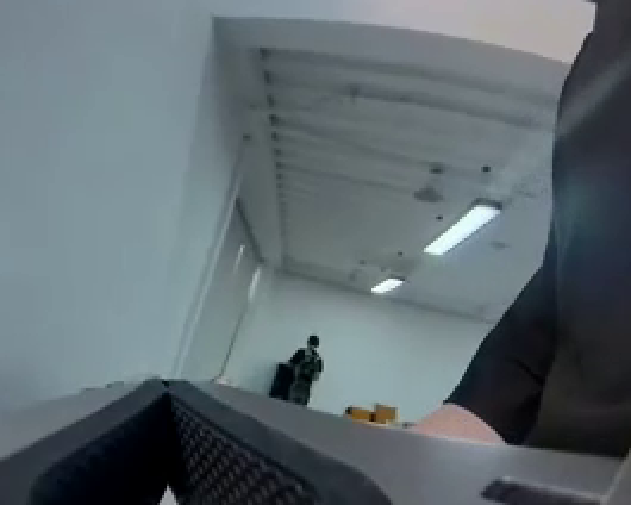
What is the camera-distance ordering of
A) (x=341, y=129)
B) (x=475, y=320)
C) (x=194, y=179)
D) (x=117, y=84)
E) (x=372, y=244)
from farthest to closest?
(x=475, y=320), (x=372, y=244), (x=341, y=129), (x=194, y=179), (x=117, y=84)

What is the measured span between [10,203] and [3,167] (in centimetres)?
8.5

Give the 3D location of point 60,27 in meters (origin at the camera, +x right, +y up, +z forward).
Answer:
(-0.518, 0.503, 0.552)

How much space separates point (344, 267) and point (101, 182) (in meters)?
4.178

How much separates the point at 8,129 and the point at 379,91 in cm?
191.9

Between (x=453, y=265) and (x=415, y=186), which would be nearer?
(x=415, y=186)

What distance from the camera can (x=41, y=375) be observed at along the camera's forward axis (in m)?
0.788

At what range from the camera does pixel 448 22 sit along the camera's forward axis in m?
1.353

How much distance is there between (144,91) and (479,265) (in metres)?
3.853

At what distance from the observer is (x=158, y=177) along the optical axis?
122.9 centimetres

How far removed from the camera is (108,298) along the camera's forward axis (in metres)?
1.076

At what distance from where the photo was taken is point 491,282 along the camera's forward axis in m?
4.386

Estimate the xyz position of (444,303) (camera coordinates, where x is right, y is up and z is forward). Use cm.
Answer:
(179.6, -71.1, 533.4)

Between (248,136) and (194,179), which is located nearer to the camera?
(194,179)

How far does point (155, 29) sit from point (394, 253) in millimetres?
3589

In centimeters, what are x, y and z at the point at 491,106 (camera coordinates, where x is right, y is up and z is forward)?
(99.9, 74.7, 195.1)

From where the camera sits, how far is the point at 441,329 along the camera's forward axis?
5556mm

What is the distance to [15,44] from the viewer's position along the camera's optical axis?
1.471ft

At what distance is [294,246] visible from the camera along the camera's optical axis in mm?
4733

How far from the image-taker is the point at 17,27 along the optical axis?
44.1cm

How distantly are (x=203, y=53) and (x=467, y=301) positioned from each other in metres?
4.787

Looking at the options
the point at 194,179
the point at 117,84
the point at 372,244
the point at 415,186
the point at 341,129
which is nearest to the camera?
the point at 117,84

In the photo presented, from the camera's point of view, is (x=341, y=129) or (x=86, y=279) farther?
(x=341, y=129)
